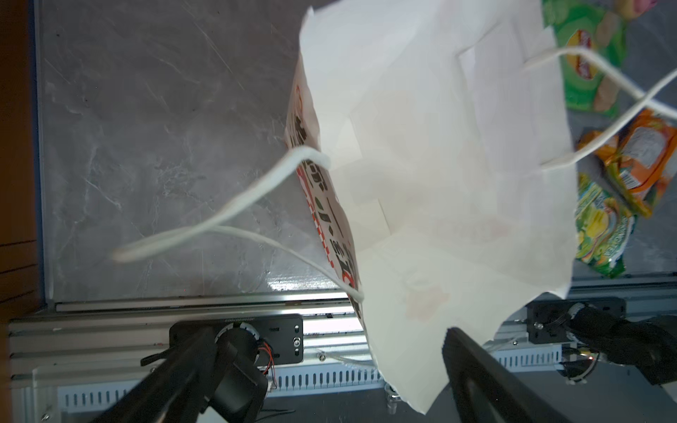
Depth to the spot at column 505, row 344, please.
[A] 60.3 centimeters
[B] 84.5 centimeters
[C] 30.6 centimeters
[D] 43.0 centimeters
[D] 43.0 centimeters
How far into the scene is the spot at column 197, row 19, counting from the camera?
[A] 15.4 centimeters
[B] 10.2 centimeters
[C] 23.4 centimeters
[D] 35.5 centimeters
[D] 35.5 centimeters
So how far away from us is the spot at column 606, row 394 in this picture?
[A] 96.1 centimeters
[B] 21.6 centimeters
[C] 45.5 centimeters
[C] 45.5 centimeters
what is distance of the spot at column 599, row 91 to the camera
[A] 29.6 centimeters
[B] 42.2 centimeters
[B] 42.2 centimeters
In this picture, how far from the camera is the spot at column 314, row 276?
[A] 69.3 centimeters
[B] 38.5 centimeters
[B] 38.5 centimeters
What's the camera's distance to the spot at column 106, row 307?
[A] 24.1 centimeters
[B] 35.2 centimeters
[B] 35.2 centimeters
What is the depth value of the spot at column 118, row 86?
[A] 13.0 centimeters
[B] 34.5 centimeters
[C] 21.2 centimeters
[B] 34.5 centimeters
